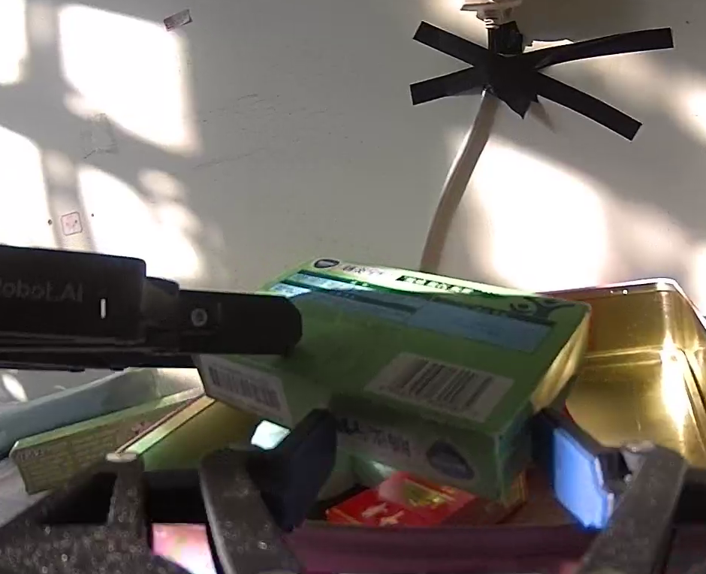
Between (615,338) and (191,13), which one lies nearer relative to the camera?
(615,338)

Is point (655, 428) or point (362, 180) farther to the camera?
point (362, 180)

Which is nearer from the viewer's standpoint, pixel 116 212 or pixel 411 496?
pixel 411 496

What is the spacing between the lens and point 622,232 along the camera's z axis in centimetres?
44.6

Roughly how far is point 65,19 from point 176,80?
7.69 inches

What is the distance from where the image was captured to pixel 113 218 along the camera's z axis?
1.911 ft

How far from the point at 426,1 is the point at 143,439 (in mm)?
407

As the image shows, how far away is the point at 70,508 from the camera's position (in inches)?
2.90

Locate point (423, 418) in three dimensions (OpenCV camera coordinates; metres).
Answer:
(0.015, 0.028, 0.118)

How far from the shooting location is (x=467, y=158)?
0.467 metres

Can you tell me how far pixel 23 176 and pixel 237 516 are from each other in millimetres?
692

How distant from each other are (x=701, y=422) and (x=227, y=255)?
445mm

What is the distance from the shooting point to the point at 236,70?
0.504m

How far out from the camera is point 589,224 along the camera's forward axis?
0.452m

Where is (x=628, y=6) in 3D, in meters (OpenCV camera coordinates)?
(0.228, -0.246, 0.396)

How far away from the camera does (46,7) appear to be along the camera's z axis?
0.545m

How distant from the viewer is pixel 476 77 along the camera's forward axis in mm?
445
